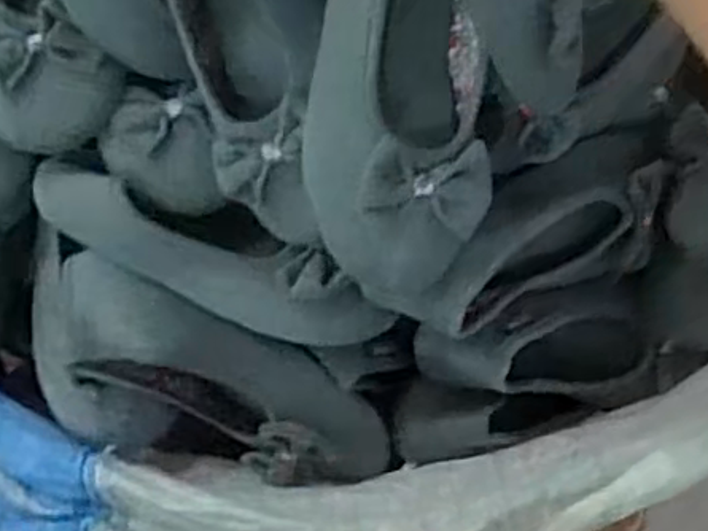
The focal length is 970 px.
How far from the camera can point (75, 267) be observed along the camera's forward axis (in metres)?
0.638

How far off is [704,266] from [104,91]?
0.404 m

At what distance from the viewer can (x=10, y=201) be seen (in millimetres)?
681

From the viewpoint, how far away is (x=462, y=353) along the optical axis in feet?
2.027

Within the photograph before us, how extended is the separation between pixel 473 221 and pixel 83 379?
285mm

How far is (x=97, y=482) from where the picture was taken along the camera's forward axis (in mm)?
625

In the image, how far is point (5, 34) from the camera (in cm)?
59.9

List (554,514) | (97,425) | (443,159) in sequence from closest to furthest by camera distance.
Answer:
(443,159) → (554,514) → (97,425)

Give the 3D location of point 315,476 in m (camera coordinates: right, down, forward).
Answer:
(-0.026, 0.145, 0.663)

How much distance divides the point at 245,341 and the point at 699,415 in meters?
0.300

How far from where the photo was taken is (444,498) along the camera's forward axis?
63.1 centimetres

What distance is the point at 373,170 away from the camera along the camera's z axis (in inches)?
20.50

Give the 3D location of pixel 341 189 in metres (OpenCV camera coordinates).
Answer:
(-0.006, -0.040, 0.527)

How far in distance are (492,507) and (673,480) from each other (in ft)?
0.363

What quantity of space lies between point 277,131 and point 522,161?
162 mm

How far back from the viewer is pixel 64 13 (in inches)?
23.35

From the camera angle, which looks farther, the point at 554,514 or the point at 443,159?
the point at 554,514

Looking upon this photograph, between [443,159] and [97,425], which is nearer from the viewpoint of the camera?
[443,159]

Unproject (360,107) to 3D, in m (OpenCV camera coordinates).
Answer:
(0.004, -0.087, 0.541)

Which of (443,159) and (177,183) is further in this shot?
(177,183)

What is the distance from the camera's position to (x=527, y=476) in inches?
24.36

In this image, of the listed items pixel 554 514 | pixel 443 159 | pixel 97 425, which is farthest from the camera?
pixel 97 425

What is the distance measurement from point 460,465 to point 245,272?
0.194 m
